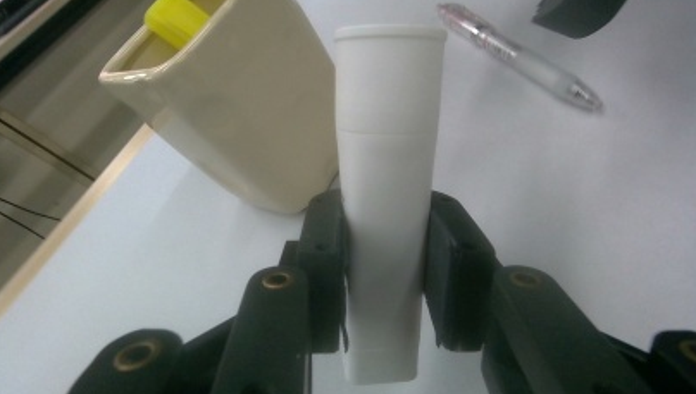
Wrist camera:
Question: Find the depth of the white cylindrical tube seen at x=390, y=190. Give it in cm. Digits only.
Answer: 8.7

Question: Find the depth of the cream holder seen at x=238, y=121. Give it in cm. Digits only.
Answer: 15.8

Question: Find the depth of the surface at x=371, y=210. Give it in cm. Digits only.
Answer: 8.9

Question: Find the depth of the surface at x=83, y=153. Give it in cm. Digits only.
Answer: 130.1

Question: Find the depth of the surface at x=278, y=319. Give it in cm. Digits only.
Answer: 6.1

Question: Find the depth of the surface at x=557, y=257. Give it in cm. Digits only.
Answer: 14.3

